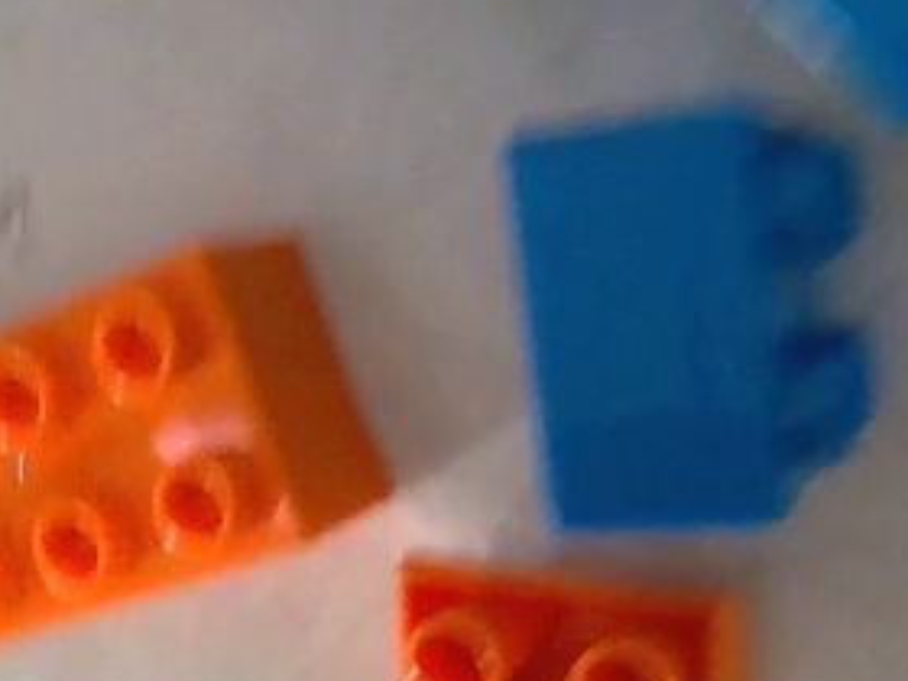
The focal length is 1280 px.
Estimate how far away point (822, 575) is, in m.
0.126
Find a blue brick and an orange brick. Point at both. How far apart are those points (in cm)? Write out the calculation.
Blue brick: pixel (698, 384), depth ≈ 9.5 cm
Orange brick: pixel (163, 429), depth ≈ 12.5 cm
Offset across the image ≈ 4.9 cm
Depth offset = 12.5 − 9.5 = 3.0 cm
Total distance = √(offset across the image² + depth offset²) = √(4.9² + 3.0²) = 5.7 cm
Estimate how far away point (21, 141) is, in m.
0.148
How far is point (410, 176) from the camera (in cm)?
13.3
